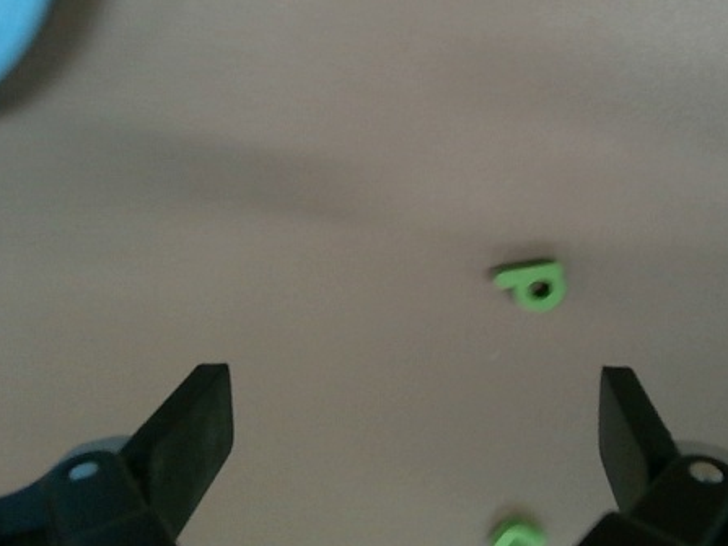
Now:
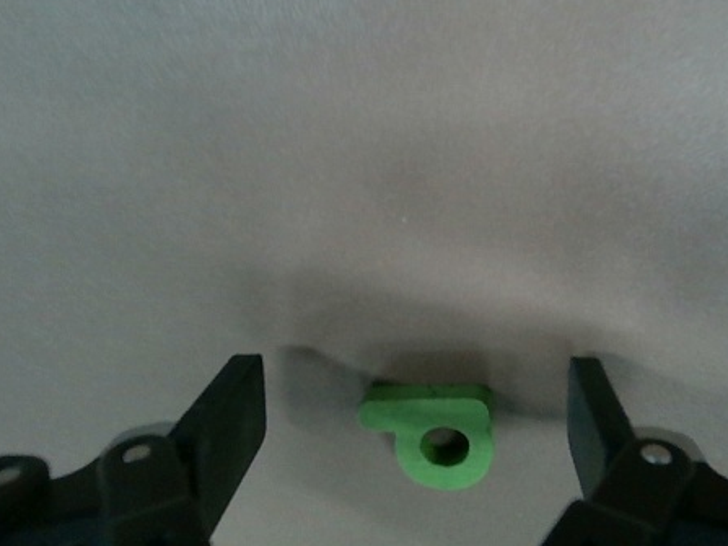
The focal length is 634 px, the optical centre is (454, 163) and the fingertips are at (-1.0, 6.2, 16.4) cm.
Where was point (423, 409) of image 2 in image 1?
[529, 271]
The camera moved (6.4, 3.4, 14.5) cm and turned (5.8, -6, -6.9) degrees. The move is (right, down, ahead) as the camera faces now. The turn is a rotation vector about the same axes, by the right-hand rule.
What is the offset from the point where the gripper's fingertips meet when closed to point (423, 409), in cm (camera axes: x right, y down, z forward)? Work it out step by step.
Same point in image 1: (529, 271)
Lens distortion: small
Without the rotation = (529, 271) rotated by (-5.8, 6, 6.9) degrees = (582, 354)
Parallax in x = 582 - 423 = 159 px
Pixels from centre = 582 - 454 = 128 px
Depth = (focal length · move right - pixels from centre · move ahead) / parallax = (634 · 6.4 - 128 · 14.5) / 159 = (4057.6 - 1856) / 159 = 2201.6 / 159 = 13.8 cm
Right of the camera = (x - centre x) · depth / focal length = (423 - 454) · 13.8 / 634 = -0.7 cm
Down from the camera = (y - centre y) · depth / focal length = (409 - 163) · 13.8 / 634 = 5.4 cm
Offset = (right, down, depth) - fingertips = (-0.7, 5.4, 13.8) - (-1.0, 6.2, 16.4) = (0.3, -0.8, -2.6) cm
Would closing now pinch that exact spot? maybe
